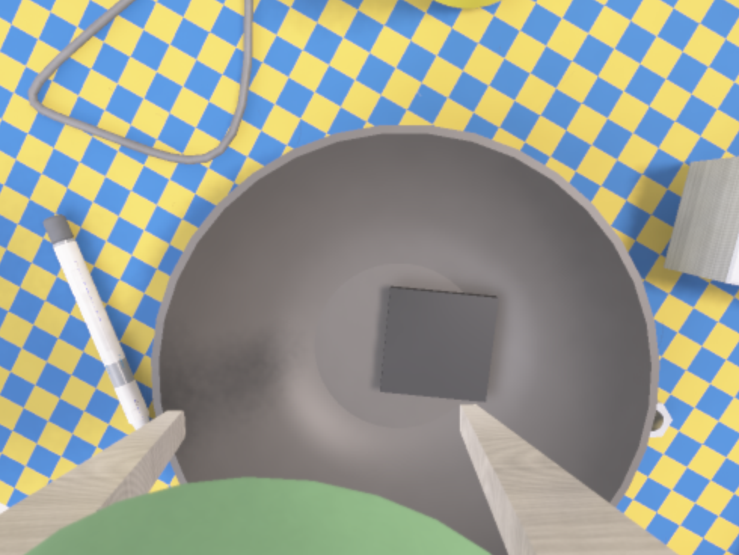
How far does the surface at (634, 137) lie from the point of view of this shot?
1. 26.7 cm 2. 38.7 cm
1. 26.7 cm
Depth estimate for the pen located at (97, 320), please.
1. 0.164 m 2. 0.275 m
2. 0.275 m
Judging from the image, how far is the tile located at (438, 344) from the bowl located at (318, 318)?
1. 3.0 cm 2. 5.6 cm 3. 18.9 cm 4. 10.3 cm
2. 5.6 cm
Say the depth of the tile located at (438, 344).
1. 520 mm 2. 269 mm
2. 269 mm
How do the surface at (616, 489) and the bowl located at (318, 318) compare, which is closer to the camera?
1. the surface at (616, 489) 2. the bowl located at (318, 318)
1. the surface at (616, 489)
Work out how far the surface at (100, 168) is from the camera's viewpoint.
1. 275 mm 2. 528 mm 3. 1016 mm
1. 275 mm
